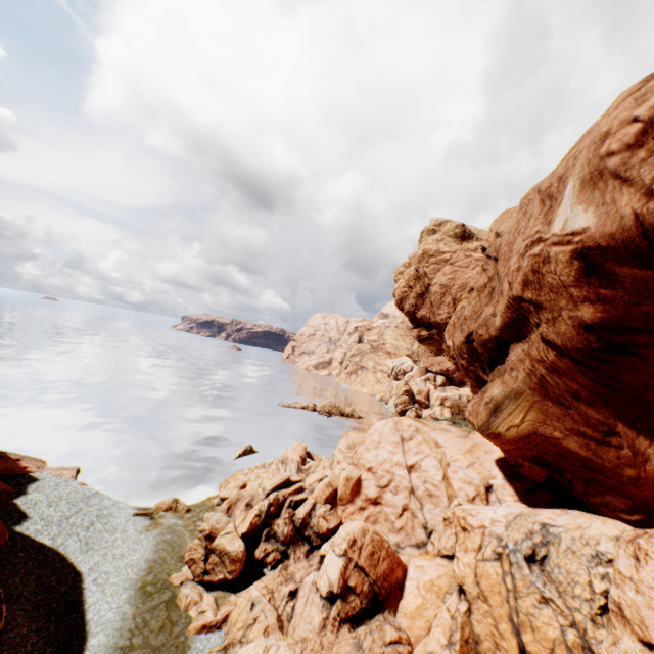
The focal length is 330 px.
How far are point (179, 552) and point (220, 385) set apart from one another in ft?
185

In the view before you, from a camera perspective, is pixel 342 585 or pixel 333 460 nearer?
pixel 342 585

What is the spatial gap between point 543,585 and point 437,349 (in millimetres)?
44922

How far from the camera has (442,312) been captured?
155ft

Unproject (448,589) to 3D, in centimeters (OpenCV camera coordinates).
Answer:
(563, 1219, 1520)

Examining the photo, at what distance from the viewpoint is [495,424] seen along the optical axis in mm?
14266

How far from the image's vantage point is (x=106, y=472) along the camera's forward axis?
95.1ft

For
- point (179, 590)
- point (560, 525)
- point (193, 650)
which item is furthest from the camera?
point (179, 590)

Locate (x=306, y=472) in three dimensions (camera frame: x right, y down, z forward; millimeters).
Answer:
(-1642, 11411, 25625)

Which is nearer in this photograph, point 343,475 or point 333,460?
point 343,475

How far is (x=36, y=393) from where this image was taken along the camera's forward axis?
45.7 m

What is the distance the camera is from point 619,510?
11.4 m

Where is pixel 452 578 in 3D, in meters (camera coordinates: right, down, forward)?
(5.91, 11.89, 15.44)

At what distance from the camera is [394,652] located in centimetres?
1345

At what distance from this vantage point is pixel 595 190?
29.8ft

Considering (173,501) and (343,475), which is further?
(173,501)

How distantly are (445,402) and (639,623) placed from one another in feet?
236

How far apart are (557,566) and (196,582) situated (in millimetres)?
17014

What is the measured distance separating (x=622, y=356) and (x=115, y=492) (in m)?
33.1

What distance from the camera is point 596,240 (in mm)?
9141

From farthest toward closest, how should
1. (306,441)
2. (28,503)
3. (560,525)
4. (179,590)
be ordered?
(306,441)
(28,503)
(179,590)
(560,525)

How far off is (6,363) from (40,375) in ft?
32.6

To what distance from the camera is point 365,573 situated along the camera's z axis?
15445 millimetres
